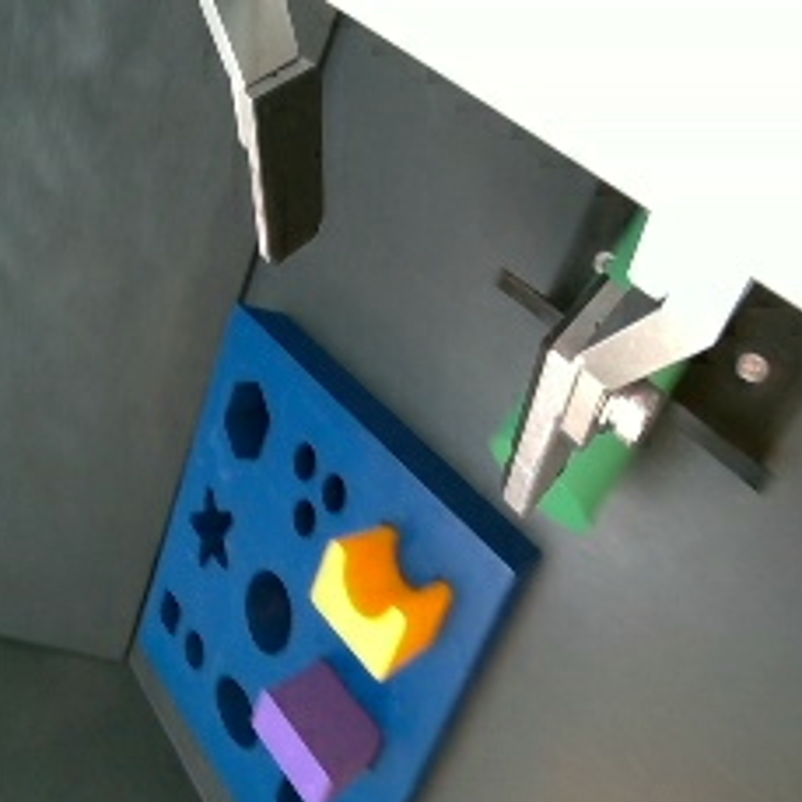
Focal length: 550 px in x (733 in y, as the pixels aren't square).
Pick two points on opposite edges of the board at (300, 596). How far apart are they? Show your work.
True size ~ 32.1 cm
Opposite edges: (201, 789), (393, 419)
Size in pixels = sqrt((393 - 201)**2 + (789 - 419)**2) = 417 px
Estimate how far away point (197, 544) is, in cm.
40.3
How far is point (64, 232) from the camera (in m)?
0.396
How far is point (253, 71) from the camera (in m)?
0.135
